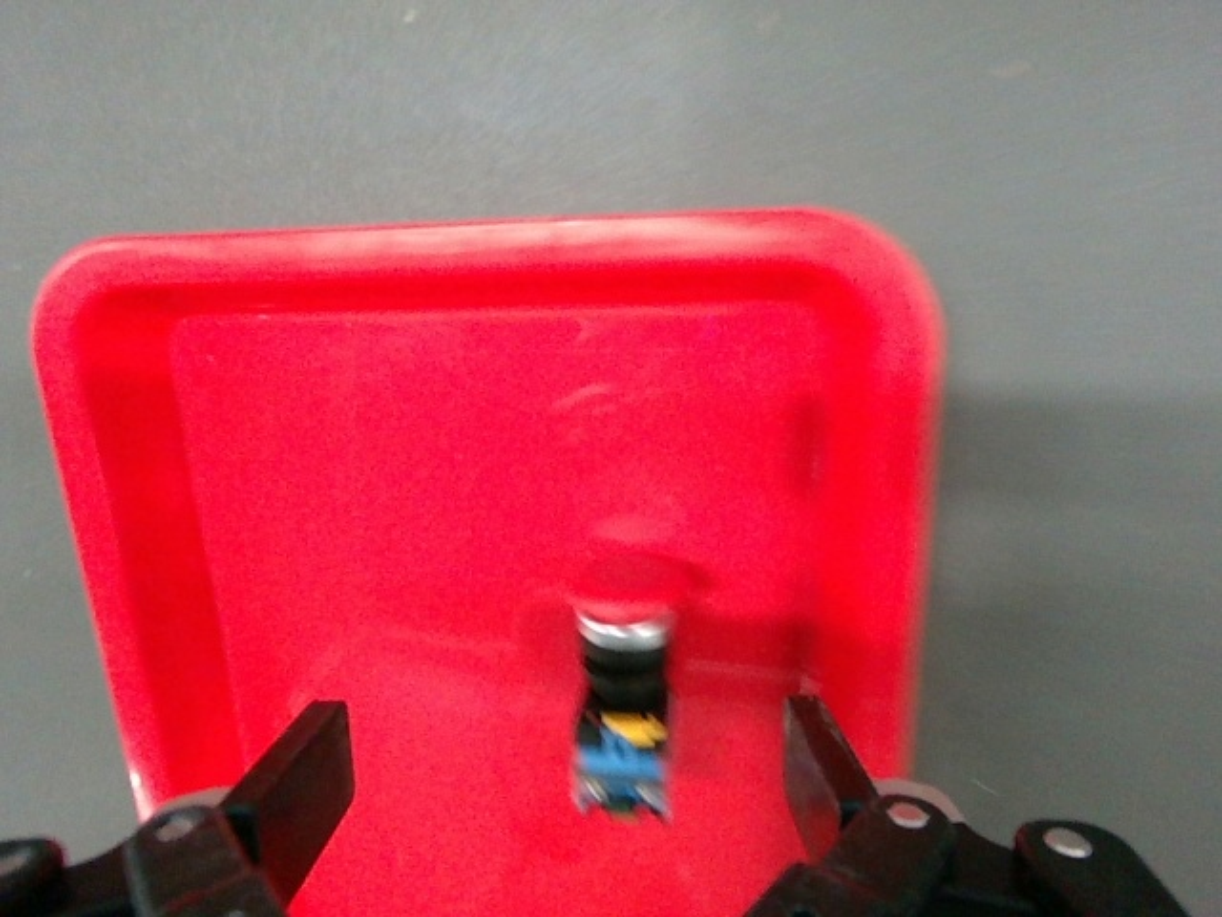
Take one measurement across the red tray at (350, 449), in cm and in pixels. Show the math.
Physical span ≈ 26.9 cm
Edges: (88, 589), (924, 555)
Span in pixels = √((924 − 88)² + (589 − 555)²) = 837 px
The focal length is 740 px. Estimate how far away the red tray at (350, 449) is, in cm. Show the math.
Depth = focal length × physical span / span in pixels = 740 × 26.9 / 837 = 23.8 cm
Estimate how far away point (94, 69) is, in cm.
22.9
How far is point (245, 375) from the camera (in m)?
0.250
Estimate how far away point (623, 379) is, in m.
0.230
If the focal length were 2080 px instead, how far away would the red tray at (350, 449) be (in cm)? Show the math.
Depth = focal length × physical span / span in pixels = 2080 × 26.9 / 837 = 66.8 cm
